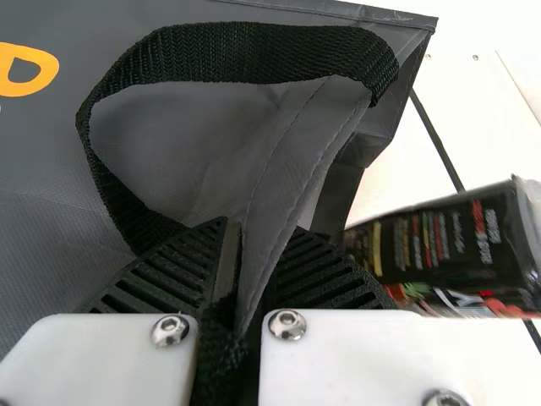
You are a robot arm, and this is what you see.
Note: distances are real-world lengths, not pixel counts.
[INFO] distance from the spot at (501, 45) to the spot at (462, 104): 22cm
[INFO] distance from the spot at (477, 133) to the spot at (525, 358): 35cm
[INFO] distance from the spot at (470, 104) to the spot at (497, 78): 14cm
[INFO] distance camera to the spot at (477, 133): 56cm
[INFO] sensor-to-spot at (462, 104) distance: 58cm
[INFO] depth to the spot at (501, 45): 67cm
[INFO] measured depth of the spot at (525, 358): 42cm
